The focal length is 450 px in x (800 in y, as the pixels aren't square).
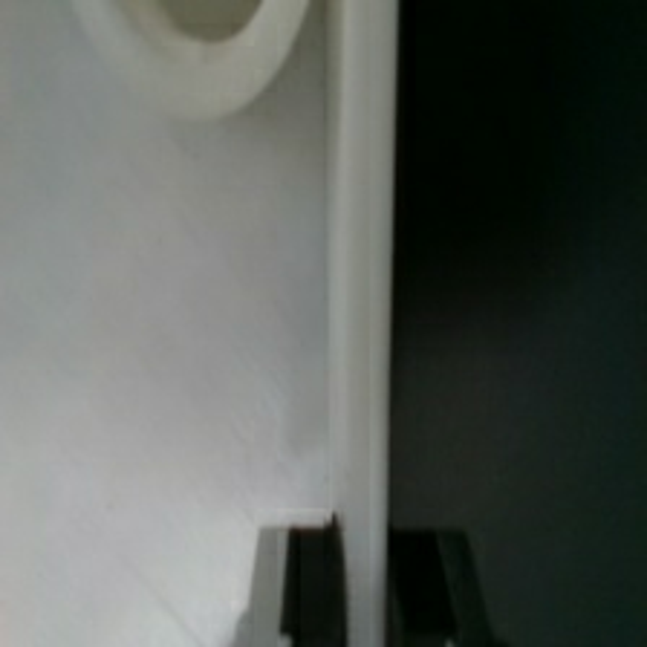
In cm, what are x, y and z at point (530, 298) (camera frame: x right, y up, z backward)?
(5.0, 0.3, -11.3)

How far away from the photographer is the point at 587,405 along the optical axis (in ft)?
0.391

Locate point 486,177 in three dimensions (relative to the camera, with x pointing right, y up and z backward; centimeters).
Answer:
(3.7, 1.8, -10.7)

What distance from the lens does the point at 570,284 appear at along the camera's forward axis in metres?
0.113

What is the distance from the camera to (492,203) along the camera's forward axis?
108mm

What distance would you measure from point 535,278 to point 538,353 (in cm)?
1.1

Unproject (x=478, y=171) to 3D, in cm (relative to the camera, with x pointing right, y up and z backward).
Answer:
(3.5, 1.9, -10.6)

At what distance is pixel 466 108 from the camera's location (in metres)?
0.103

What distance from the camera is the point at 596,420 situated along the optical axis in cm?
12.0

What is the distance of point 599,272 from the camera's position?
0.113m

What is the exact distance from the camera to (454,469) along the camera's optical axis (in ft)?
0.390

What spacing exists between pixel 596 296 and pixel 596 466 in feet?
0.090

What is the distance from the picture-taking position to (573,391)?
11.8cm

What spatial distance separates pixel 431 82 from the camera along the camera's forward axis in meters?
0.102
